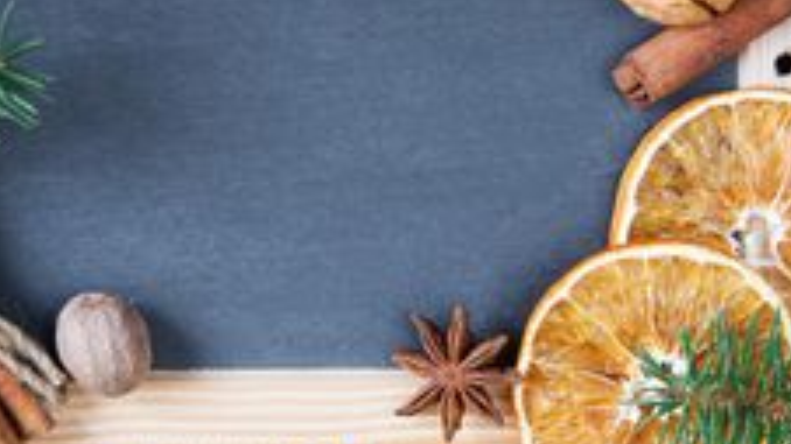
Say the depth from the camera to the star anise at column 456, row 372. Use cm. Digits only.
67.9

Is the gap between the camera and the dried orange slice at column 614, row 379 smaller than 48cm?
no

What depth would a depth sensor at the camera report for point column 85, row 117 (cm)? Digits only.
68.9

